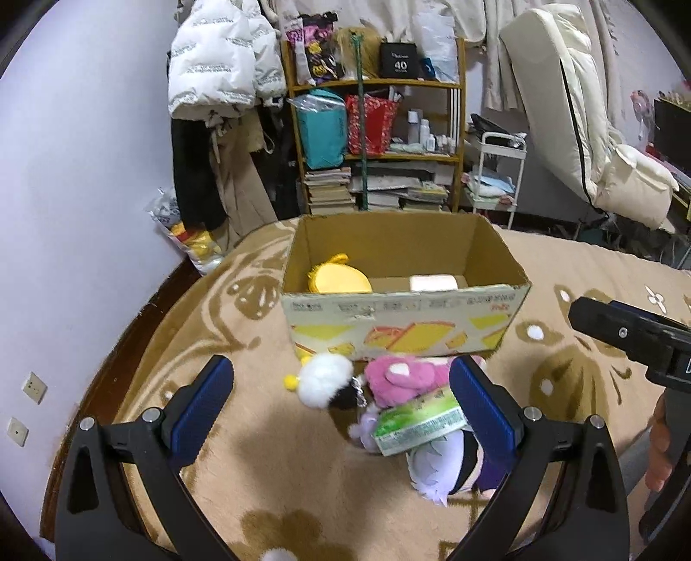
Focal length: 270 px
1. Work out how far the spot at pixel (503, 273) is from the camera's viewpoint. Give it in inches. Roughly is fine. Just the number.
11
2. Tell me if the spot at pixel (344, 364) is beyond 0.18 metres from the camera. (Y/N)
Y.
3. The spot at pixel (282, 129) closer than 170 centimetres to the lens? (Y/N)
Y.
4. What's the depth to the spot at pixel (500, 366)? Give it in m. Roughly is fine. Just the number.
0.27
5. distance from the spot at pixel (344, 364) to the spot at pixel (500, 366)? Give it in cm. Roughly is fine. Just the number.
19
